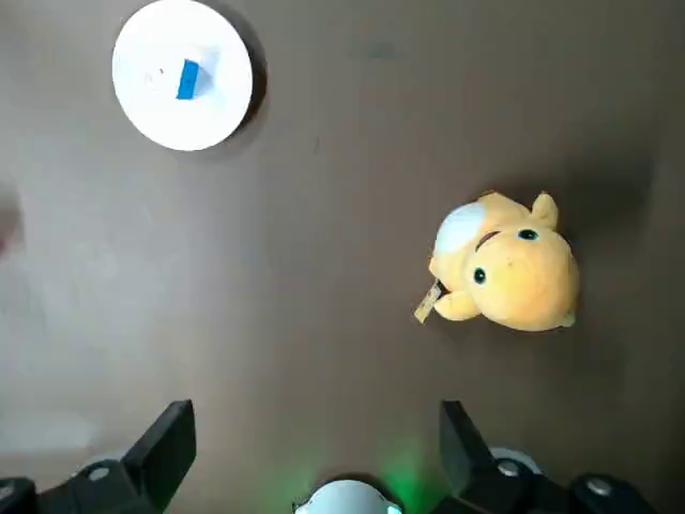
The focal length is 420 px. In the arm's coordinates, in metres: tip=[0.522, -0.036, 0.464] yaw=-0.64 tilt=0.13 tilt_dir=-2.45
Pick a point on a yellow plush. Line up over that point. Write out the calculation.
Yellow plush: at (505, 268)
Going straight down, the gripper lands at: (348, 221)
Gap right in the picture: about 0.153 m
Gap up in the picture: about -0.011 m
Picture right, in the arm's axes = (cos(yaw), sin(yaw)) = (cos(-0.64), sin(-0.64)) = (0.802, -0.597)
Picture up, in the arm's axes = (-sin(yaw), cos(yaw)) = (0.597, 0.802)
Move = gap right * picture right + gap up * picture up = 0.153 * (0.802, -0.597) + (-0.011) * (0.597, 0.802) = (0.116, -0.100) m
Goal = tip + move = (0.522, -0.036) + (0.116, -0.100) = (0.638, -0.136) m
Length of the move = sqrt(0.116^2 + (-0.100)^2) = 0.153 m
Lined up already (within 0.02 m)? 0.153 >= 0.02, so no
